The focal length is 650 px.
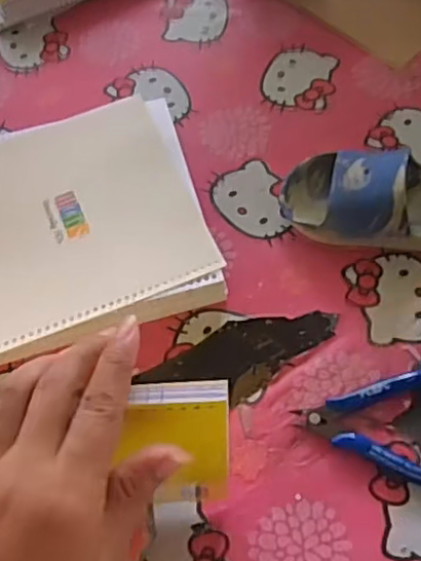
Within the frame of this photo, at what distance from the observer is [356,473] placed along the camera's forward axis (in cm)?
47.6

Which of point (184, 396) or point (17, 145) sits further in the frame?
point (17, 145)

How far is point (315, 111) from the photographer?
0.625 m

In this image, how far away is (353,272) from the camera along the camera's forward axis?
1.797 ft

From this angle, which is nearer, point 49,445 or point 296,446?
point 49,445

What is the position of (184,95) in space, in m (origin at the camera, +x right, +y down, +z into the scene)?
(-0.026, -0.185, 0.636)

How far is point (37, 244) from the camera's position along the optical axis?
1.736 feet

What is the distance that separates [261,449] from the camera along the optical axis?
484 millimetres

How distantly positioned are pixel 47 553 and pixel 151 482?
0.166 ft

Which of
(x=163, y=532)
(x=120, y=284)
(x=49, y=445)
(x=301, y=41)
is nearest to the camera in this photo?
(x=49, y=445)

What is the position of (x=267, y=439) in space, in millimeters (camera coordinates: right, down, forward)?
(41, 114, 486)

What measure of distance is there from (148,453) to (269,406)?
233 millimetres

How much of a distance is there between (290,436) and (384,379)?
84 mm

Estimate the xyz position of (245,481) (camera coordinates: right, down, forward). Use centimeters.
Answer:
(2.5, 14.0, 47.7)

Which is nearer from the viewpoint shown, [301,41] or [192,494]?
[192,494]

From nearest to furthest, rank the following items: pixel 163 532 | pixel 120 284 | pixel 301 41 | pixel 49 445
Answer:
pixel 49 445, pixel 163 532, pixel 120 284, pixel 301 41

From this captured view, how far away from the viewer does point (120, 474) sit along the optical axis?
278 millimetres

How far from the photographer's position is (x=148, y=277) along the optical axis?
52.0cm

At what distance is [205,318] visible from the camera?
0.530 metres

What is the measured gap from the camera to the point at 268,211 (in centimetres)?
57.5

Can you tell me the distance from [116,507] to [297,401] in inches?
9.85

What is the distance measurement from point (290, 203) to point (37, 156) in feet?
0.737

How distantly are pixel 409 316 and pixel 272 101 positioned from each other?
0.814 ft
